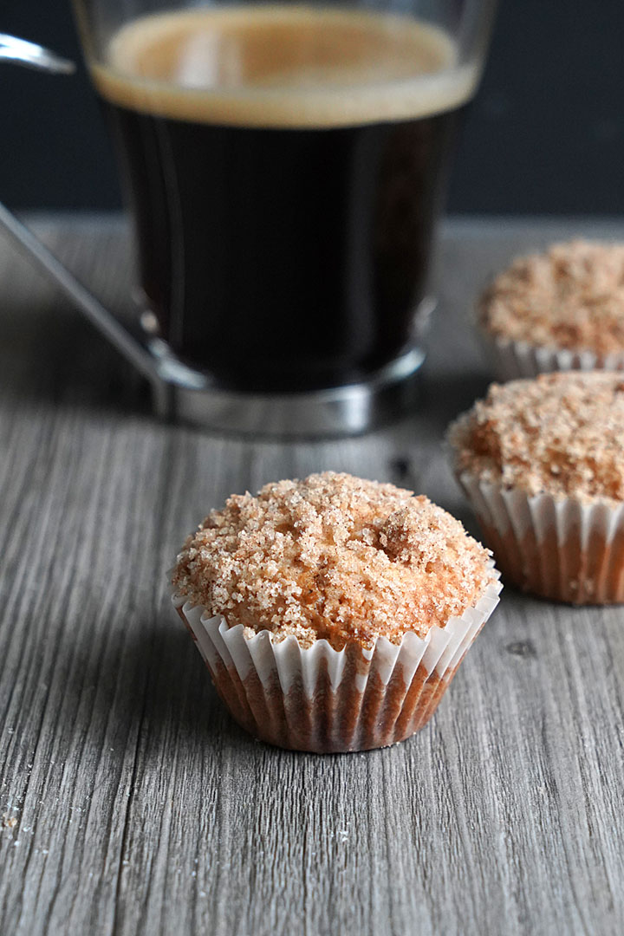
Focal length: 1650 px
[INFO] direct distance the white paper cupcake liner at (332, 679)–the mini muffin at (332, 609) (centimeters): 1.1
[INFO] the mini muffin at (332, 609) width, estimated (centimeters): 4.9
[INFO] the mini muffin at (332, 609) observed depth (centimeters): 24.6
